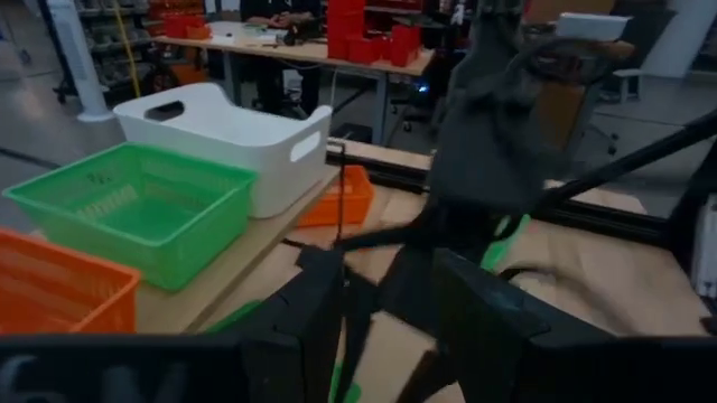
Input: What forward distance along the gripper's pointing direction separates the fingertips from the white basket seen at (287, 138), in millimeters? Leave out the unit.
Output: 220
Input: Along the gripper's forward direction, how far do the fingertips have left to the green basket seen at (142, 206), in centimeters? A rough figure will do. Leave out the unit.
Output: 24
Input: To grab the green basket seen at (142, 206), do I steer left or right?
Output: left
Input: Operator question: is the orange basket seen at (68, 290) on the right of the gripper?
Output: No
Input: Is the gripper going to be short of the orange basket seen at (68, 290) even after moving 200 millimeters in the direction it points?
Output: No
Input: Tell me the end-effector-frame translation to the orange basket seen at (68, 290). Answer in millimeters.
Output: left 194, then down 72, then forward 97
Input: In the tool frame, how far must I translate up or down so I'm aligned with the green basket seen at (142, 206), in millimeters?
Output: down 69
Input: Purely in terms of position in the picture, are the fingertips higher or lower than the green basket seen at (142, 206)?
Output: Lower
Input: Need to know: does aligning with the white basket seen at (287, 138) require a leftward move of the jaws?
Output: Yes
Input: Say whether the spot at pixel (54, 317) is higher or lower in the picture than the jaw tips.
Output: Lower
